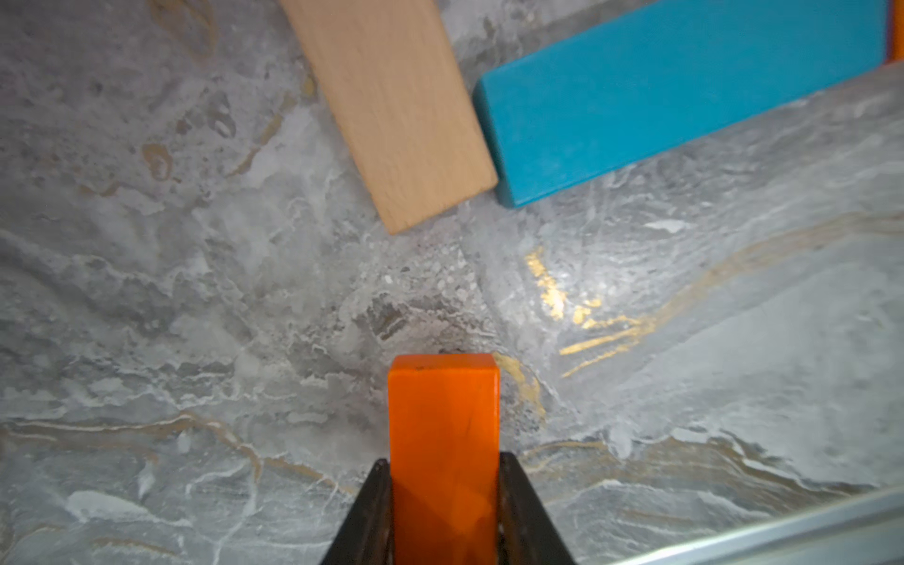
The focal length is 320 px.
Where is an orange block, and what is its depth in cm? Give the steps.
Pixel: (444, 389)
Edges: (390, 459), (498, 459)
Apparent span = 498 - 390 = 108 px
True span ≈ 2.8 cm
Depth = focal length * true span / apparent span = 320 * 2.8 / 108 = 8.3 cm
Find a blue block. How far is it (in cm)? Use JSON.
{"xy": [689, 65], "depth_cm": 7.8}
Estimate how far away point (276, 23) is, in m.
0.099
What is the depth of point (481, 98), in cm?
8.3
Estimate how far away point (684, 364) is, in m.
0.114
